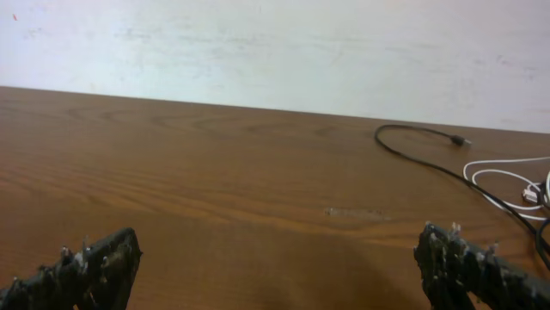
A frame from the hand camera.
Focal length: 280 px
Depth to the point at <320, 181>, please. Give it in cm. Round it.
40 cm
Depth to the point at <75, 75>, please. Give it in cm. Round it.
67 cm
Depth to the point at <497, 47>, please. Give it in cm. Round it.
49 cm
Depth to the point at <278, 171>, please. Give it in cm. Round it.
42 cm
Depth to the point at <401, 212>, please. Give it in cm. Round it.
35 cm
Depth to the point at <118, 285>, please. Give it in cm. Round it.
8 cm
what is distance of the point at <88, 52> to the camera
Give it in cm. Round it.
63 cm
